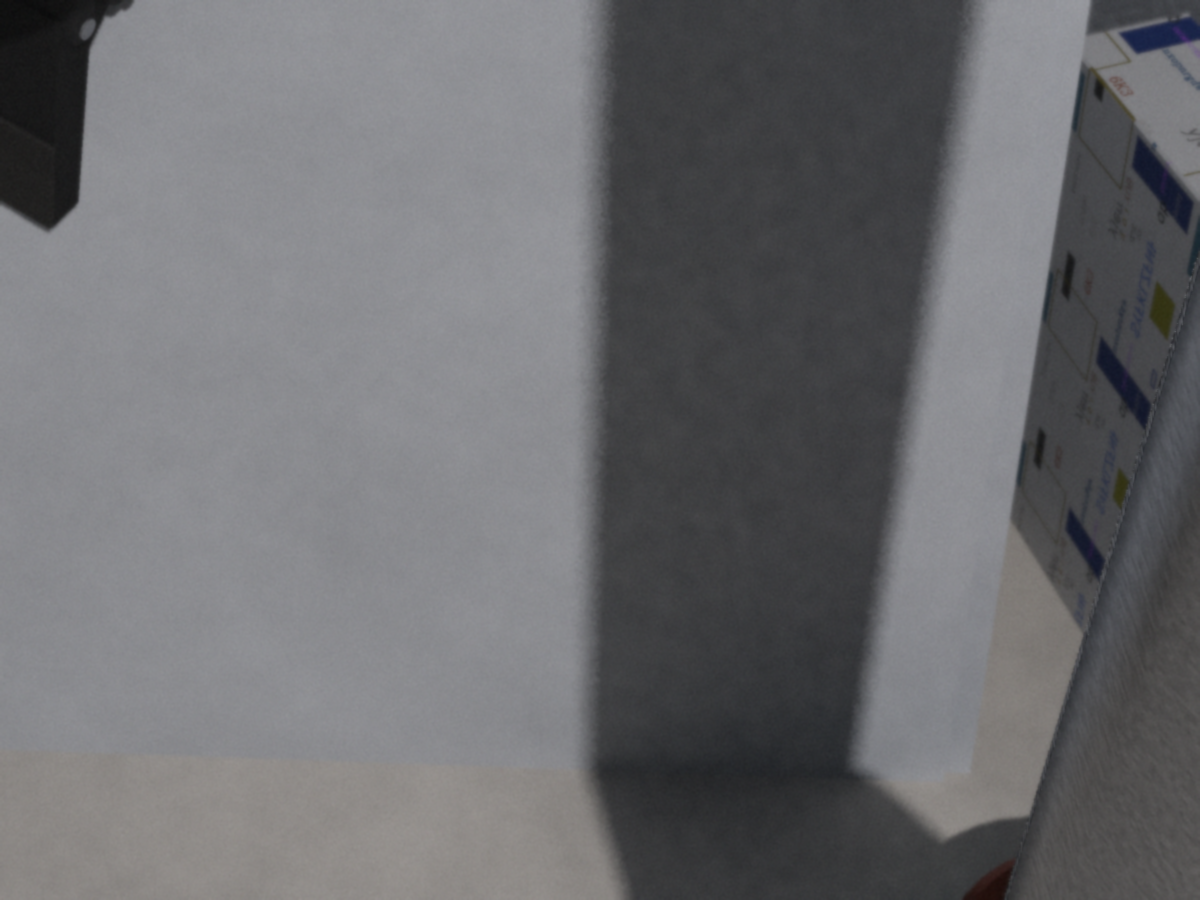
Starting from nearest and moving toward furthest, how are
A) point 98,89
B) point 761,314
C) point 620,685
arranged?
1. point 98,89
2. point 761,314
3. point 620,685

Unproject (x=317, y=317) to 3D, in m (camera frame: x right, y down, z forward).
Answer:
(-0.067, -0.032, 0.533)

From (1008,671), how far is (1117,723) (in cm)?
42.5

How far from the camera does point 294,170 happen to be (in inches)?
19.73

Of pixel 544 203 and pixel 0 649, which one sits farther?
pixel 0 649

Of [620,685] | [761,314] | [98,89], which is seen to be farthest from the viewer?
[620,685]

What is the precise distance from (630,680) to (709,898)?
0.211ft

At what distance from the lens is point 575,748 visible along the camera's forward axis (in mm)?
648

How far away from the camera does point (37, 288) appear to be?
53.2 centimetres

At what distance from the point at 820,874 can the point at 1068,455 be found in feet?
0.48

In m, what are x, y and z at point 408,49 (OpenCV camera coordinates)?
(-0.041, -0.085, 0.476)

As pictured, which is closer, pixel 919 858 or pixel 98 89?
pixel 98 89

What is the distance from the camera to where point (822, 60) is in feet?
1.55

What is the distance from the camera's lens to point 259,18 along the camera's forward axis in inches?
18.60

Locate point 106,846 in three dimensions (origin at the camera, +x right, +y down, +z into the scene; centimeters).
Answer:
(-14.1, 11.3, 64.0)

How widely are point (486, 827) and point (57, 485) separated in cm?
15.9

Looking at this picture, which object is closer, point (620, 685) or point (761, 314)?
point (761, 314)

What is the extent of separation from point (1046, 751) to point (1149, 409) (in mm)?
113

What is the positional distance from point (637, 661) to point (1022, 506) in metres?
0.16

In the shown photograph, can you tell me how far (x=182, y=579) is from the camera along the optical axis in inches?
23.80

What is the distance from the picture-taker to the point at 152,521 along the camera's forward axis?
58.9 cm

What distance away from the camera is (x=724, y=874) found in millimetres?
629

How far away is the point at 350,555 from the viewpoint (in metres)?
0.59
